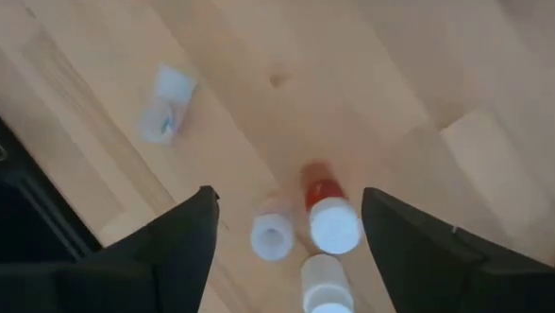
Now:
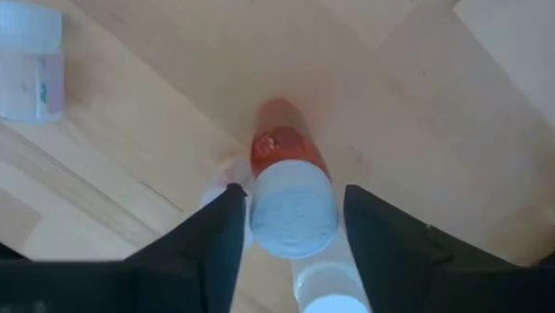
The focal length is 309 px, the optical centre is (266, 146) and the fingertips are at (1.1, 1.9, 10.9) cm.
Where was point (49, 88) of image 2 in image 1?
[169, 123]
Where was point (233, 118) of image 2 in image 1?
[283, 170]
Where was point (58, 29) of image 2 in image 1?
[190, 91]
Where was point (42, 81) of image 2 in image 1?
[168, 117]
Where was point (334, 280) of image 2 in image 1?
[331, 294]
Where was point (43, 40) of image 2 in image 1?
[181, 96]
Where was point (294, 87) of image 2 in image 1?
[329, 157]
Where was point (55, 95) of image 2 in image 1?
[171, 129]
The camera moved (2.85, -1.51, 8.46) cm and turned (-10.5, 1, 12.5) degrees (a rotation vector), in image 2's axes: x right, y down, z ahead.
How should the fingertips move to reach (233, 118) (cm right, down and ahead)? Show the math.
Match in image 1: (283, 170)
Lens distortion: small
Without the rotation = (283, 170) rotated by (10.5, -1, -12.5) degrees = (276, 110)
Parallax in x = 276 - 233 = 43 px
Pixels from centre = 276 - 266 = 10 px
Depth = (focal length * move right - pixels from centre * move ahead) / parallax = (309 * 2.85 - 10 * 8.46) / 43 = (880.65 - 84.6) / 43 = 796.05 / 43 = 18.5 cm
Right of the camera = (x - centre x) * depth / focal length = (233 - 266) * 18.5 / 309 = -2.0 cm
Down from the camera = (y - centre y) * depth / focal length = (118 - 146) * 18.5 / 309 = -1.7 cm
Offset = (right, down, depth) - fingertips = (-2.0, -1.7, 18.5) - (1.1, 1.9, 10.9) = (-3.1, -3.6, 7.6) cm
Is that point where the fingertips would close? no
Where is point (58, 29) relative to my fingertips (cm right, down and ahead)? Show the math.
Match in image 1: (190, 91)
Lens distortion: small
Without the rotation = (190, 91) rotated by (10.5, -1, -12.5) degrees = (164, 50)
Parallax in x = 164 - 58 = 106 px
Pixels from centre = 164 - 266 = -102 px
Depth = (focal length * move right - pixels from centre * move ahead) / parallax = (309 * 2.85 - (-102) * 8.46) / 106 = (880.65 - (-862.92)) / 106 = 1743.57 / 106 = 16.4 cm
Right of the camera ~ -11.2 cm
Down from the camera ~ -6.3 cm
Offset = (right, down, depth) - fingertips = (-11.2, -6.3, 16.4) - (1.1, 1.9, 10.9) = (-12.3, -8.2, 5.5) cm
Is that point where the fingertips would close? no
